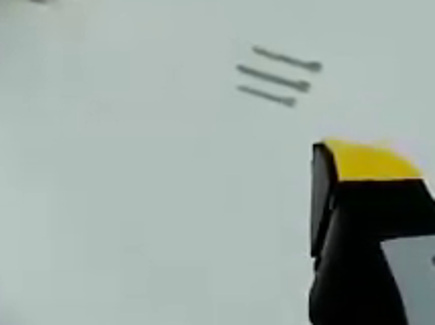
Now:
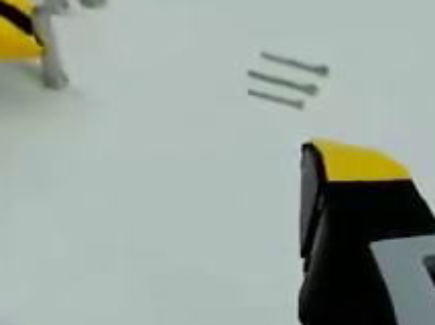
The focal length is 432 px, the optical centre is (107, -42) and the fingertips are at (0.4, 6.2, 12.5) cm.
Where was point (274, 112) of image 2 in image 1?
[265, 109]
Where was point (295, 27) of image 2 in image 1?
[287, 23]
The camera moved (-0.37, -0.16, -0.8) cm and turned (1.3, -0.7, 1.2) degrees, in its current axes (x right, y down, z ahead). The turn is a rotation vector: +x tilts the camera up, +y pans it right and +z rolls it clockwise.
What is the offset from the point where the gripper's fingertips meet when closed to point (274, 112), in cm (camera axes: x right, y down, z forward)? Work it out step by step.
In image 1: (265, 109)
Lens distortion: too large to triangulate
Estimated depth: about 24.7 cm
Right of the camera: about 10.6 cm
Down from the camera: about 9.8 cm
Offset = (right, down, depth) - fingertips = (10.6, 9.8, 24.7) - (0.4, 6.2, 12.5) = (10.2, 3.6, 12.2) cm
Between the fingers? no
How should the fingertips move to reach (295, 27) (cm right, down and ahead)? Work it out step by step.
In image 1: (287, 23)
Lens distortion: too large to triangulate
Estimated depth: about 32.4 cm
Right of the camera: about 15.3 cm
Down from the camera: about 5.6 cm
Offset = (right, down, depth) - fingertips = (15.3, 5.6, 32.4) - (0.4, 6.2, 12.5) = (14.9, -0.6, 19.9) cm
Between the fingers? no
